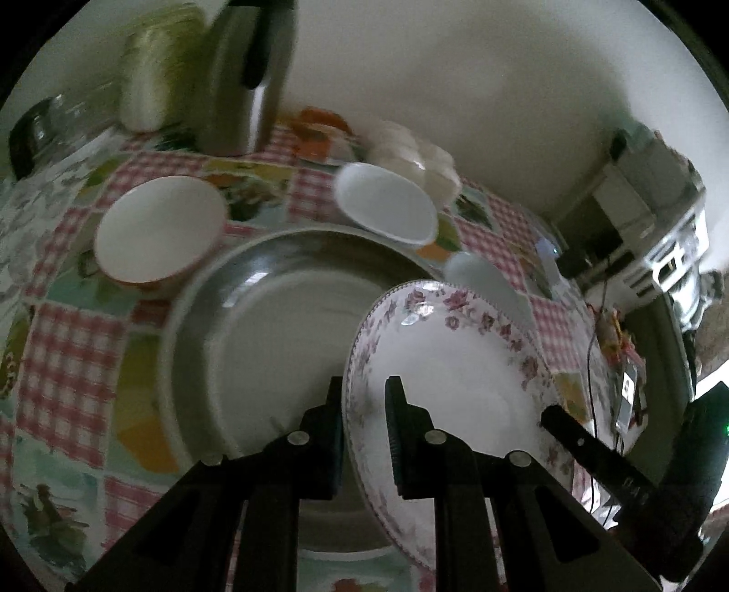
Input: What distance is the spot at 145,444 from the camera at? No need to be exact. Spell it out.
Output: fourteen centimetres
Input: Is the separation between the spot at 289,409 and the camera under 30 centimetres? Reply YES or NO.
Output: YES
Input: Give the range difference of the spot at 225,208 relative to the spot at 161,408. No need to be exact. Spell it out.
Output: seven centimetres
